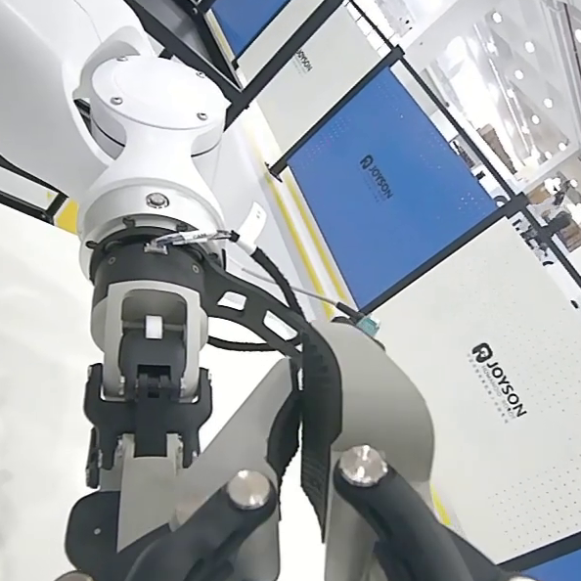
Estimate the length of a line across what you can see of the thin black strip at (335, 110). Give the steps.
Actual size ≈ 65.8 cm
Edges: (271, 173), (400, 48)
Size in the image = √((400 − 271)² + (173 − 48)²) = 180 px
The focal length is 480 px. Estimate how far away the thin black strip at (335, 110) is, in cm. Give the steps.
Distance from the camera = focal length × actual size ÷ size in the image = 480 × 65.8 ÷ 180 = 175.5 cm
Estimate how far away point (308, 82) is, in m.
1.87
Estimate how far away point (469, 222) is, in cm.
150.5
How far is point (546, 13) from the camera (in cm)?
356.9
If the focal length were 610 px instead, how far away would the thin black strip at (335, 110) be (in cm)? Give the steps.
Distance from the camera = focal length × actual size ÷ size in the image = 610 × 65.8 ÷ 180 = 223.0 cm
